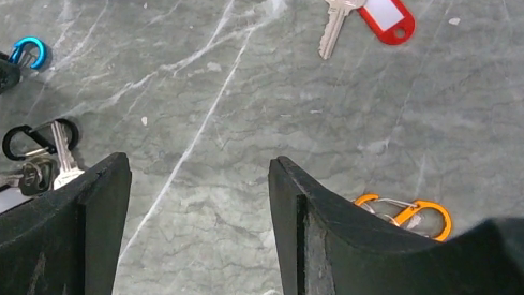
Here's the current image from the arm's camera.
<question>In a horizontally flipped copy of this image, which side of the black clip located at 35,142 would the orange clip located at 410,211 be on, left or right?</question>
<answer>left</answer>
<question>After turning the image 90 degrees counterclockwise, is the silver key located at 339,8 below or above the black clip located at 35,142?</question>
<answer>above</answer>
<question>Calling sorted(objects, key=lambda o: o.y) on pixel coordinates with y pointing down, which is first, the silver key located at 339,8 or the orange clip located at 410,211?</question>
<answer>the silver key</answer>
